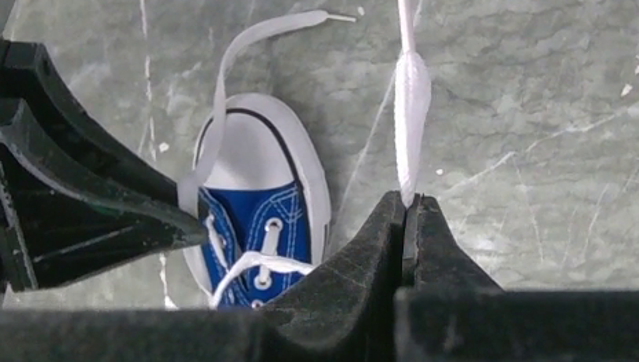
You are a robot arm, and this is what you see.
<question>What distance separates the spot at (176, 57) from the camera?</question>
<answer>Around 42.5 centimetres</answer>
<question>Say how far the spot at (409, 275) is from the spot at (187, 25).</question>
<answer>Around 35.8 centimetres</answer>
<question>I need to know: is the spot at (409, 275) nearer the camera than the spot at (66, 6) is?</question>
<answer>Yes</answer>
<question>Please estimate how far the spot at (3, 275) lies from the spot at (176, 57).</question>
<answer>Around 18.2 centimetres</answer>
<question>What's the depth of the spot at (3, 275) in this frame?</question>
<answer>Around 30.2 centimetres</answer>
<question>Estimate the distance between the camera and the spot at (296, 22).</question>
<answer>Around 37.7 centimetres</answer>
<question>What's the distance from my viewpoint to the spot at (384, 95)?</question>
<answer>Around 36.3 centimetres</answer>
